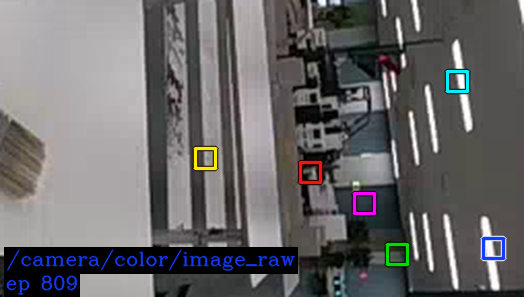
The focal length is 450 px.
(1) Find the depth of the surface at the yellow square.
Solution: About 3.38 meters.
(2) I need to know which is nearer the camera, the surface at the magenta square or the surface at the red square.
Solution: Pretty sure it's the surface at the red square.
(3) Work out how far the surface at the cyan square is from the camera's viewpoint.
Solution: It's 6.92 meters away.
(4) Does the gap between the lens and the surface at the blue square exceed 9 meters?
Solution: No
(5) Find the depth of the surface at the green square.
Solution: That's 12.88 meters.
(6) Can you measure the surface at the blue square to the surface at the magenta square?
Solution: Straight line: 7.02 meters.
